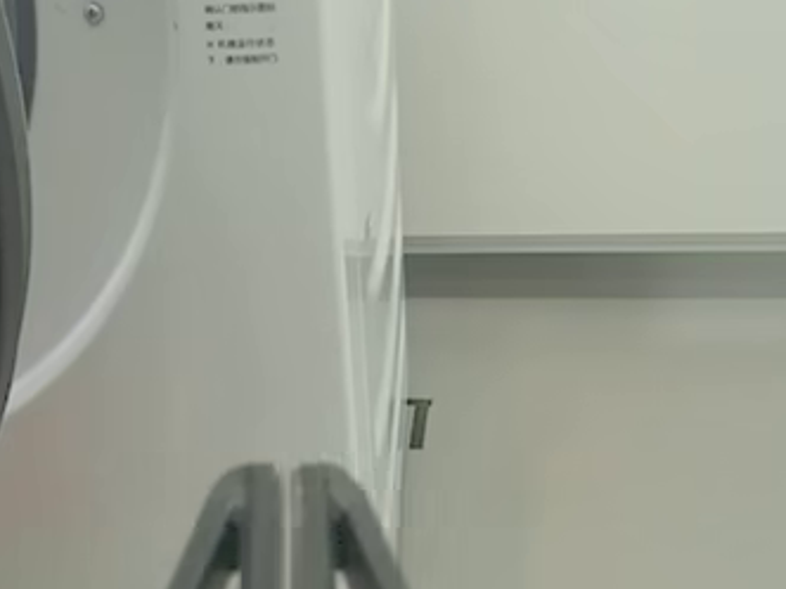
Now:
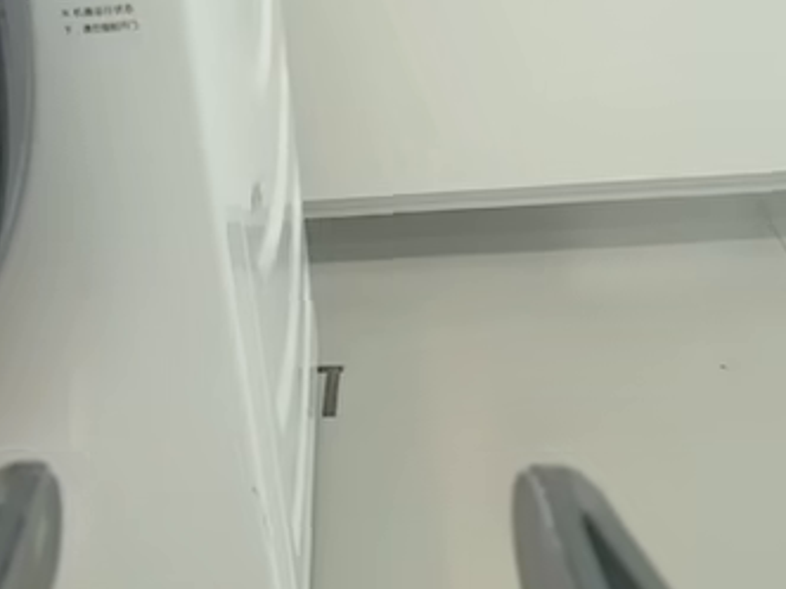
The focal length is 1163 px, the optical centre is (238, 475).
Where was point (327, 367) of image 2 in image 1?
[415, 400]
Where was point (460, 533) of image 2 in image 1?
[542, 571]
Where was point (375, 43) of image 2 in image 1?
[483, 86]
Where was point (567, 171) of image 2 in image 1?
[667, 220]
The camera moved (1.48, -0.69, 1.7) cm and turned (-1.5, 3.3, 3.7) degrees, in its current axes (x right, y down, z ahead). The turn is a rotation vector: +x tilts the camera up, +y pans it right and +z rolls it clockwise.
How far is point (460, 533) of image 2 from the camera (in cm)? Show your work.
Match in image 1: (542, 571)
Lens distortion: small
Corrected for the turn = (542, 571) rotated by (1.5, -3.3, -3.7) degrees = (476, 522)
Shift in x = 476 − 460 = 16 px
Pixels from centre = 476 − 238 = 238 px
Depth = (focal length × move right − pixels from centre × move ahead) ÷ shift = (1163 × 1.48 − 238 × 1.7) ÷ 16 = (1721.24 − 404.6) ÷ 16 = 1316.64 ÷ 16 = 82.3 cm
